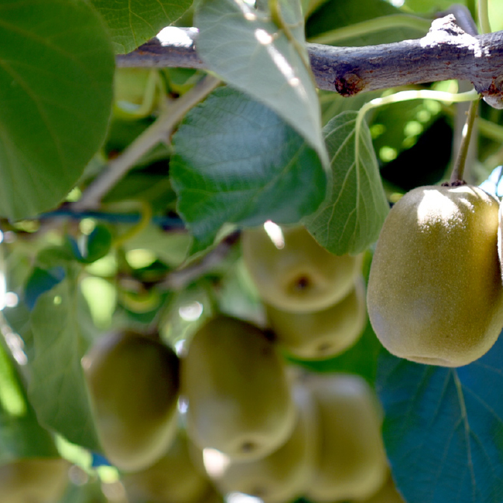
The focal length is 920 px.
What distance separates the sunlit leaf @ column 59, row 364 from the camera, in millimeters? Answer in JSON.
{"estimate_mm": 461}
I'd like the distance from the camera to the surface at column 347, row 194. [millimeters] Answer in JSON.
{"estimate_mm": 375}
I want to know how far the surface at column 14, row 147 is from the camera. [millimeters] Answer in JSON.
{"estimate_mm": 290}
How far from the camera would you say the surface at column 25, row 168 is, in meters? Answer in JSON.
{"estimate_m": 0.292}
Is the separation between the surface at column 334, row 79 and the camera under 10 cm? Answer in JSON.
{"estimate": false}
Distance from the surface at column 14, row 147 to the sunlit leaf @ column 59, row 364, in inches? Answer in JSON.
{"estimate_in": 7.7}
